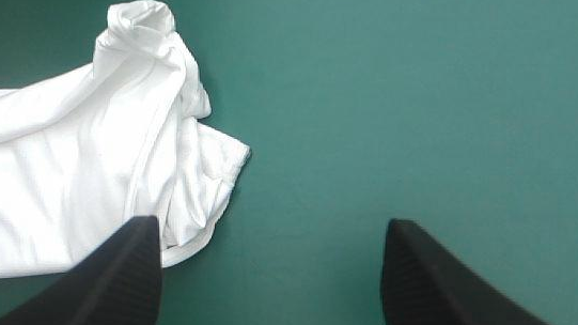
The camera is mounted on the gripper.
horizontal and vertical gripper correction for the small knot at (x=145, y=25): Left 0.08 m, up 0.01 m
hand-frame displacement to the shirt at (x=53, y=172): Left 0.15 m, down 0.10 m, forward 0.24 m
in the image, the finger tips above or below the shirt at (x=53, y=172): Below
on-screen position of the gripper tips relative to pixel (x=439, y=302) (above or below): Above
